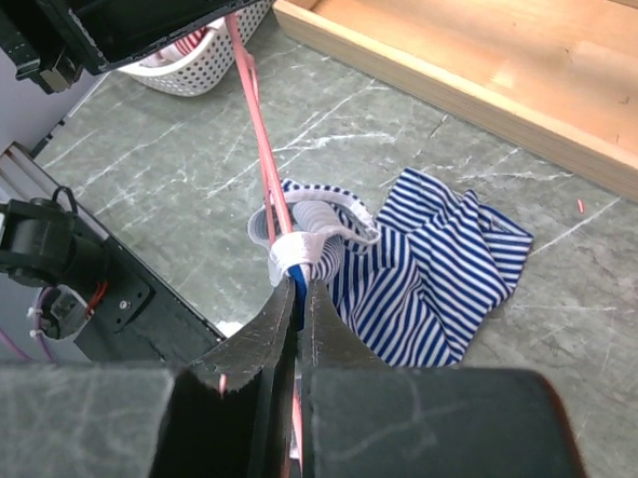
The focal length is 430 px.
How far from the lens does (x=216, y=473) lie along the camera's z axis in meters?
0.045

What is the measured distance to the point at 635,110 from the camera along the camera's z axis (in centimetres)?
45.5

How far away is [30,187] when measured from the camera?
64.1 cm

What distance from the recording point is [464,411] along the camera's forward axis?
0.102 feet

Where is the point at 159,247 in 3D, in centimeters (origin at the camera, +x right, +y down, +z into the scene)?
(-20.9, 1.1, 55.2)

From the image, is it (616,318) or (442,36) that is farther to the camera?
(442,36)

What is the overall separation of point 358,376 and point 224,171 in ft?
1.827

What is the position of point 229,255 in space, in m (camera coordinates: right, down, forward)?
(-0.111, 0.020, 0.524)

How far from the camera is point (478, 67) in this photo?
0.517m

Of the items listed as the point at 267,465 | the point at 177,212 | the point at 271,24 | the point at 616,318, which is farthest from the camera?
the point at 271,24

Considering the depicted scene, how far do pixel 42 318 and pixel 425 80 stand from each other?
0.569 m

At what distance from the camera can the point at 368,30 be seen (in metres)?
0.575

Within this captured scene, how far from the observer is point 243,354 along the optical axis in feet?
0.272

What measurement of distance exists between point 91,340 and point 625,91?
691mm

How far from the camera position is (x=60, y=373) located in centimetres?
3.4

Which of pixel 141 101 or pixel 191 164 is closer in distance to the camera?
pixel 191 164

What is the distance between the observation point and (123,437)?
0.031 m

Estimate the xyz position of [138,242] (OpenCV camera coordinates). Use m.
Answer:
(-0.240, 0.004, 0.563)

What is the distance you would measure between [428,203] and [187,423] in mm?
441

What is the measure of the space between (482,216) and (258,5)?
1.384 ft

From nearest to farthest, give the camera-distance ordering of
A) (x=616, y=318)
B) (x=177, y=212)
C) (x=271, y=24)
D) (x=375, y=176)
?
(x=616, y=318) < (x=375, y=176) < (x=177, y=212) < (x=271, y=24)

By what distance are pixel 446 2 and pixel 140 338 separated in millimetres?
583

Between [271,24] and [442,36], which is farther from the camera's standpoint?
[271,24]
